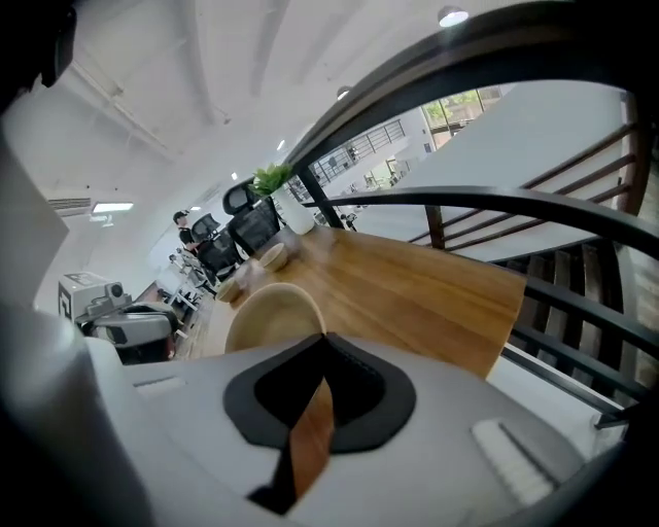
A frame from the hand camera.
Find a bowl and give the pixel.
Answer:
(269,315)
